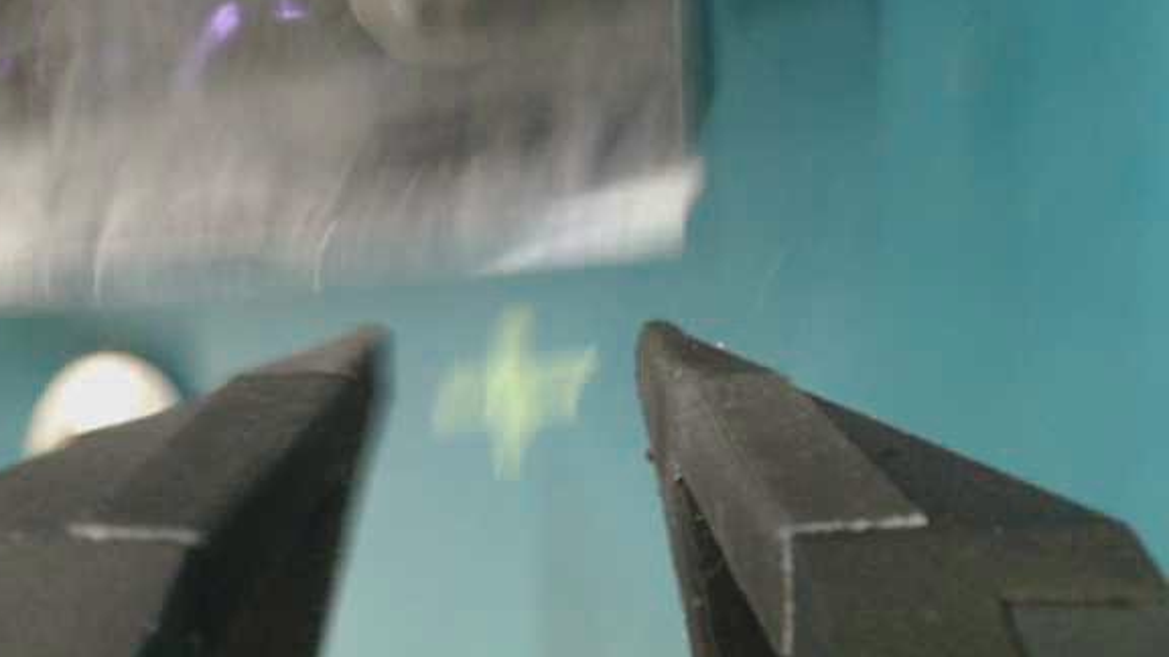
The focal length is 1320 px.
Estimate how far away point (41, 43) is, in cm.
19.4
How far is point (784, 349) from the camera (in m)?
0.241
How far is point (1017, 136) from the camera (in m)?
0.230
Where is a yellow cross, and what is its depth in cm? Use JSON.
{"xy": [516, 392], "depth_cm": 24.1}
